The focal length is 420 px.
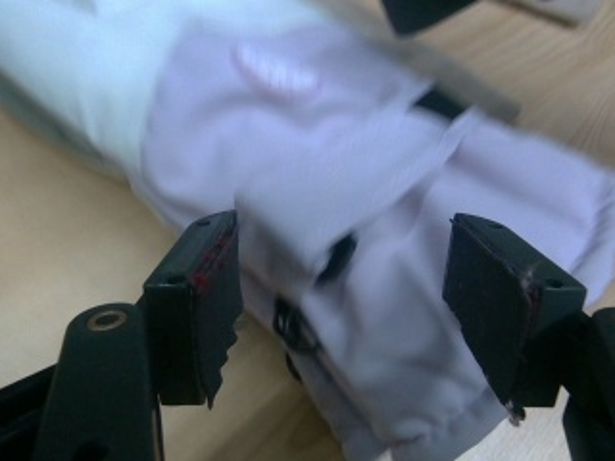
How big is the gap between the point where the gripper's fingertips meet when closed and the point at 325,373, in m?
0.032

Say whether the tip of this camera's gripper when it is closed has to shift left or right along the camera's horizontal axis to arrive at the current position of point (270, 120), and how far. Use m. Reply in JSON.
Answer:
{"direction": "left", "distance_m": 0.020}

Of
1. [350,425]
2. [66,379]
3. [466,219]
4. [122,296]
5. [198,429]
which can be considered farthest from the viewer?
[122,296]

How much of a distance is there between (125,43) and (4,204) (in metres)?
0.095

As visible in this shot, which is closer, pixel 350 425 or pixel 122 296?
pixel 350 425

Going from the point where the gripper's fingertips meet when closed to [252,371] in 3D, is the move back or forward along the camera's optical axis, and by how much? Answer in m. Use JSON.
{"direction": "forward", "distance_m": 0.037}

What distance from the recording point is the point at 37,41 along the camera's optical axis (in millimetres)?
139

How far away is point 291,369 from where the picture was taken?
15.2cm

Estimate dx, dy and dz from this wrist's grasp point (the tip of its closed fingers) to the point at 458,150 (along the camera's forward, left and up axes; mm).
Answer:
(15, -37, 32)

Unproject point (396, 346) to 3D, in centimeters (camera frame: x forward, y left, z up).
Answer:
(10.3, -2.2, -2.9)

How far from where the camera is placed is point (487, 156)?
0.128 m

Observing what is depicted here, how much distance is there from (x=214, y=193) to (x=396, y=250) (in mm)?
55

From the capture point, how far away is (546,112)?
254 millimetres

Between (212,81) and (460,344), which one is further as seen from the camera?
(212,81)

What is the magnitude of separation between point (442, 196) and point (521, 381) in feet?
0.179

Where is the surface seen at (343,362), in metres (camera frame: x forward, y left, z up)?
(0.105, -0.009, -0.033)

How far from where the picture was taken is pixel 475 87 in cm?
25.8

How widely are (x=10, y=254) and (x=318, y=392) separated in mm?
133

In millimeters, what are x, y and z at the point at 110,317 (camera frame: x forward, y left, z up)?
(66, 31, -14)

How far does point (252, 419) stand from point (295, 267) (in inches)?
2.73

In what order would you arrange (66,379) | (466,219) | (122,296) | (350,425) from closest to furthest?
(66,379) → (466,219) → (350,425) → (122,296)

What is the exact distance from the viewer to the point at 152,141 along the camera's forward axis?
0.412 ft

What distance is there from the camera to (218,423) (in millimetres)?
140

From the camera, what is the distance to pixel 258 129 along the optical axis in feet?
0.406

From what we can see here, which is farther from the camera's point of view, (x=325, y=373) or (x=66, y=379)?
(x=325, y=373)

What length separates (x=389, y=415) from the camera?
0.100 metres

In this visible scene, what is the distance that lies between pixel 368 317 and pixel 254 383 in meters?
0.064
